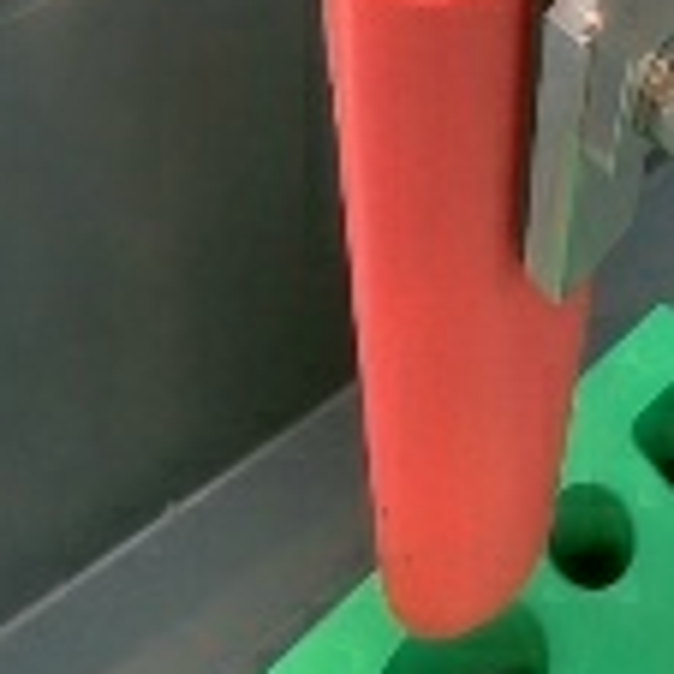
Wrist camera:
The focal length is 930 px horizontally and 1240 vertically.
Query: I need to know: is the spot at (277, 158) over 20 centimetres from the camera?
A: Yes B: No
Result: A: Yes
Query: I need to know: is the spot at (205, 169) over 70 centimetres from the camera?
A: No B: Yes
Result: A: No
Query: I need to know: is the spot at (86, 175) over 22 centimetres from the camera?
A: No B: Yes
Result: B: Yes
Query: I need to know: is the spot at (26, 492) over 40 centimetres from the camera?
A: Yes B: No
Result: B: No
